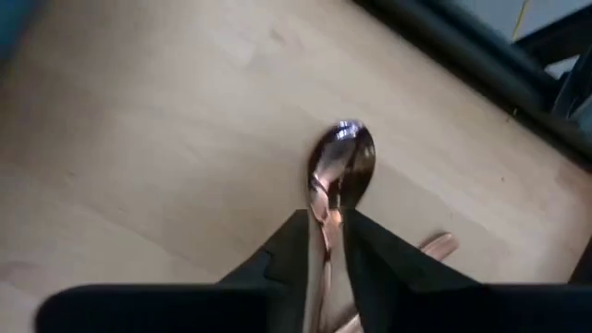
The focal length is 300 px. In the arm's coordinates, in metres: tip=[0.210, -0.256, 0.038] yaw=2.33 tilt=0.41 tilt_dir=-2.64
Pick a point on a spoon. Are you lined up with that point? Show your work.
Spoon: at (339, 178)
Where the gripper would land: (309, 208)
Error right in the picture ≈ 0.016 m
Error up in the picture ≈ 0.015 m
Picture right, in the arm's axes = (cos(yaw), sin(yaw)) = (cos(2.33), sin(2.33)) = (-0.688, 0.725)
Picture up, in the arm's axes = (-sin(yaw), cos(yaw)) = (-0.725, -0.688)
Move = error right × picture right + error up × picture up = 0.016 × (-0.688, 0.725) + 0.015 × (-0.725, -0.688) = (-0.022, 0.001) m
Target = tip + move = (0.210, -0.256) + (-0.022, 0.001) = (0.188, -0.255) m
Length of the move = √((-0.022)² + 0.001²) = 0.022 m
Lined up (within 0.02 m)? 0.022 ≥ 0.02, so no
